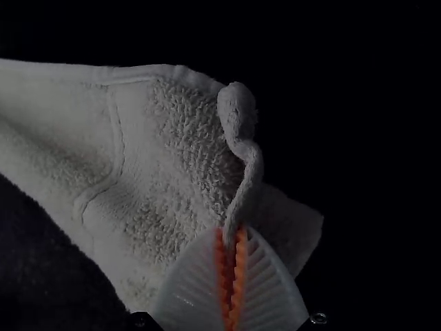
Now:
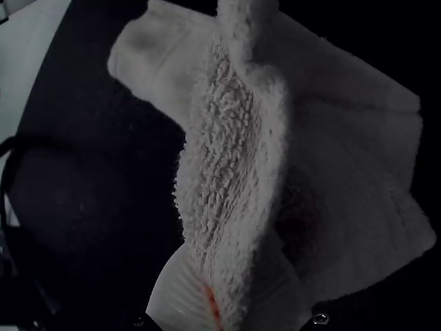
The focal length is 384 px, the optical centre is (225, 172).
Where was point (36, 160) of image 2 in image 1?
out of view
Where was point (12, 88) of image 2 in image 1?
out of view
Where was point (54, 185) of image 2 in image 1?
out of view
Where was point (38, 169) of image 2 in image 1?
out of view
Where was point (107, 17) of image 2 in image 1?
out of view
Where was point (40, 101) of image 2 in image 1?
out of view
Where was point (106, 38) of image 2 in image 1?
out of view
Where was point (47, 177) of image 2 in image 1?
out of view
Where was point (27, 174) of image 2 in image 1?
out of view
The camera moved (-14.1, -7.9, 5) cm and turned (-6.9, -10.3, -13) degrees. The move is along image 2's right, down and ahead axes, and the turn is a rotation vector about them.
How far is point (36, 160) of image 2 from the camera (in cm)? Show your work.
Match in image 1: out of view, so can't triangulate
Depth ≈ 47.1 cm
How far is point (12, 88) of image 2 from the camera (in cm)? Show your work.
Match in image 1: out of view, so can't triangulate
Depth ≈ 63.4 cm
